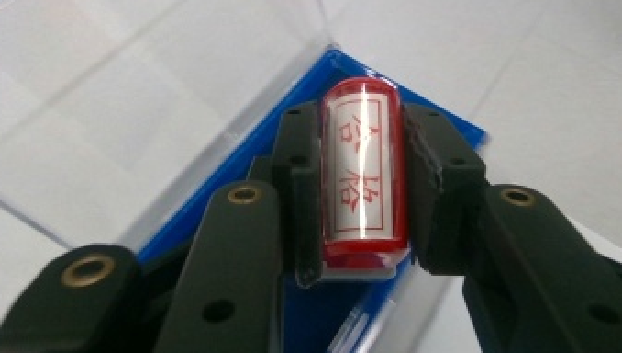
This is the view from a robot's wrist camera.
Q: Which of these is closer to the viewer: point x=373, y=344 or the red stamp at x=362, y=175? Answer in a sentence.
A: That would be the red stamp at x=362, y=175.
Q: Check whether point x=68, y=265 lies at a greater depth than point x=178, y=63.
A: no
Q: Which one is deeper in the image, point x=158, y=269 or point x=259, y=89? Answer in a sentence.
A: Point x=259, y=89 is farther.
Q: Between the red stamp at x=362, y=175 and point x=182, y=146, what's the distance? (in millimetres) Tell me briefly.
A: approx 110 millimeters
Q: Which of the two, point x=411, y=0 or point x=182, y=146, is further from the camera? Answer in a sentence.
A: Point x=411, y=0 is more distant.
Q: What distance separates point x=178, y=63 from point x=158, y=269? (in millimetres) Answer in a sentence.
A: They're about 155 millimeters apart.
